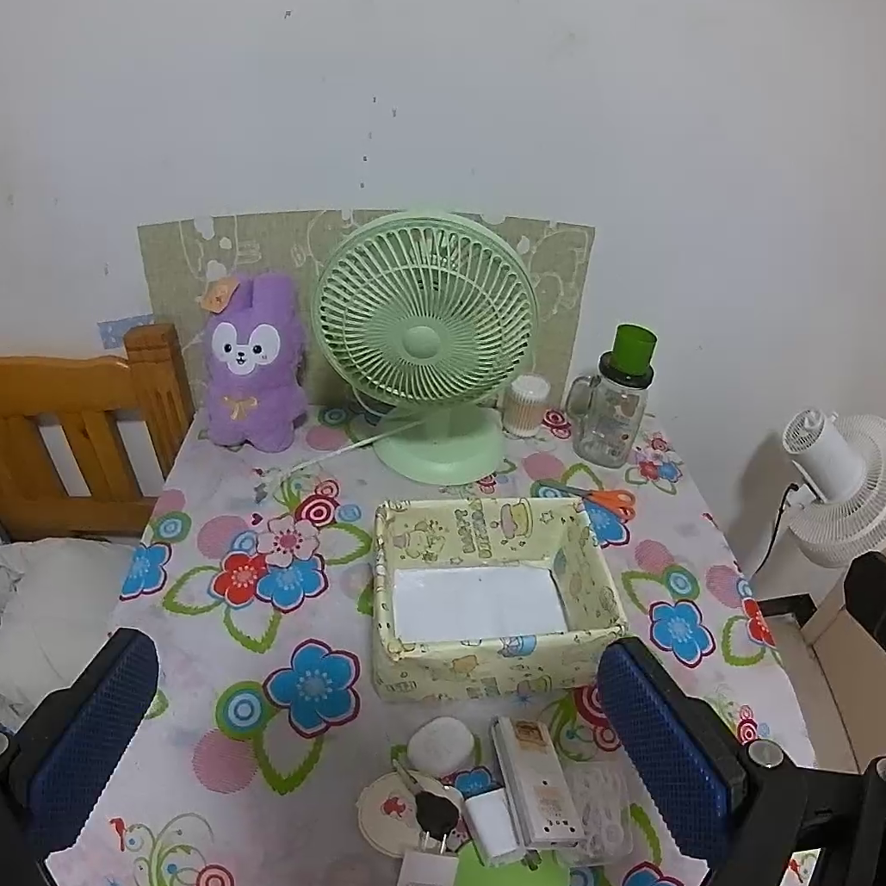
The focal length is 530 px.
Cutting the photo along a vertical line between the purple plush rabbit near x=256, y=339 and the green lid near x=634, y=343, which half, right or left, would the purple plush rabbit near x=256, y=339 end up in?
Left
Sliding the camera sideways to get the green lid near x=634, y=343 out of the shot quickest, which way should it move, right or left?
Left
